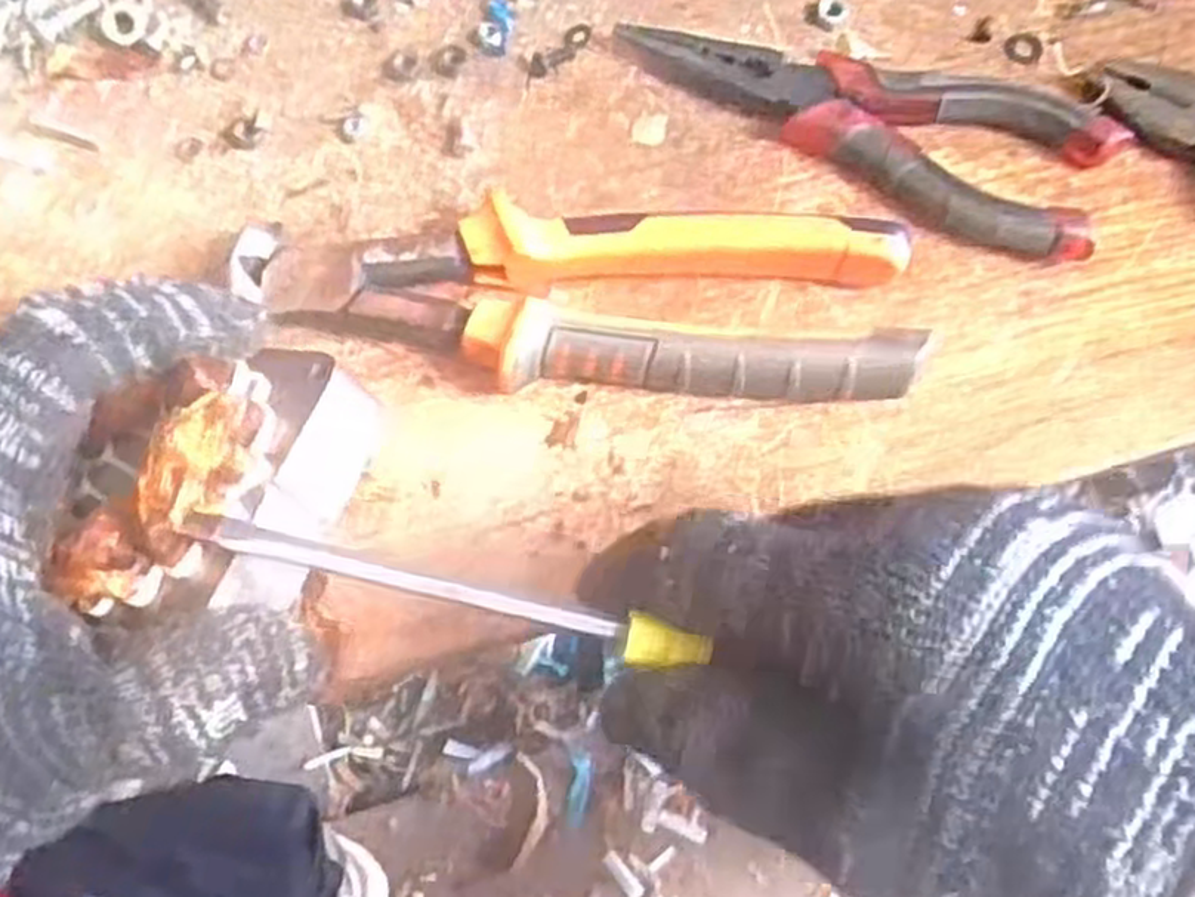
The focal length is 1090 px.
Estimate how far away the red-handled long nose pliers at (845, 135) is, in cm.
34.1
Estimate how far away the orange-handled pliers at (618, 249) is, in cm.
31.7
